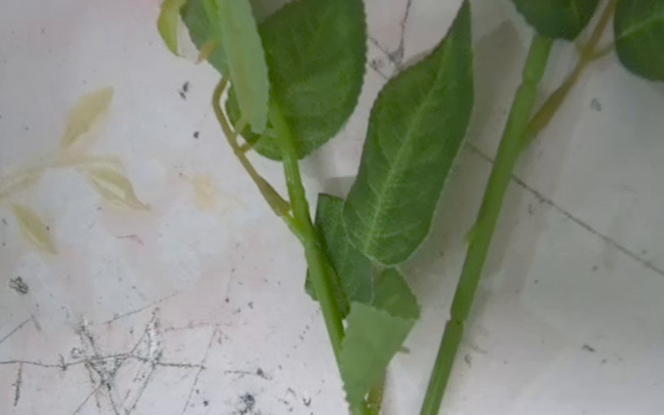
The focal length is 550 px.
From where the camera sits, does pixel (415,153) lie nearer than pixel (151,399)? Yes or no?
yes
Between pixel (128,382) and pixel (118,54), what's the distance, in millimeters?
The direct distance between pixel (128,382) and pixel (118,54) works out to 107mm.
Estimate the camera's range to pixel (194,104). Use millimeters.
The distance from the camera to pixel (194,104) is 185mm.
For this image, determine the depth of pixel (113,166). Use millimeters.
From where the picture was taken, pixel (113,166) is about 201mm away.
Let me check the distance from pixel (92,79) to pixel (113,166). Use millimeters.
The straight-line distance between pixel (92,79) and pixel (113,166) is 29mm.
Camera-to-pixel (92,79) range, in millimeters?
Seen from the camera, pixel (92,79) lies at a depth of 204mm.
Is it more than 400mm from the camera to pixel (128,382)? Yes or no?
no
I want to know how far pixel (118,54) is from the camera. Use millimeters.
The distance between the camera and pixel (118,54) comes out to 199mm.
